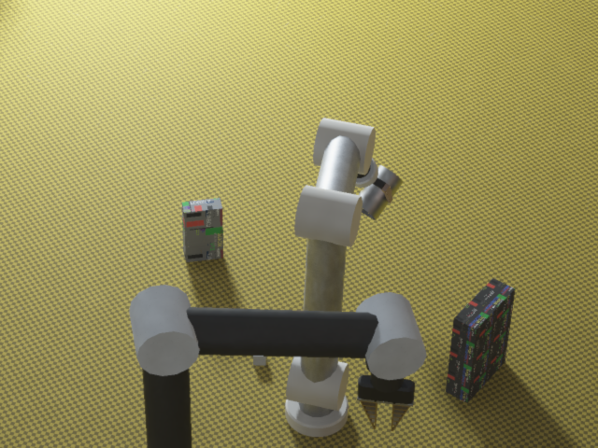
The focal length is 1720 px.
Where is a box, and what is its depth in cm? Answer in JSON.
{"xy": [479, 340], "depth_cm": 366.2}
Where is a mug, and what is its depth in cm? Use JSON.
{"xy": [377, 195], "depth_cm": 392.3}
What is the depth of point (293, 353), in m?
2.972
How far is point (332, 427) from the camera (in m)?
3.673
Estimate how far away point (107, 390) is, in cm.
377.7
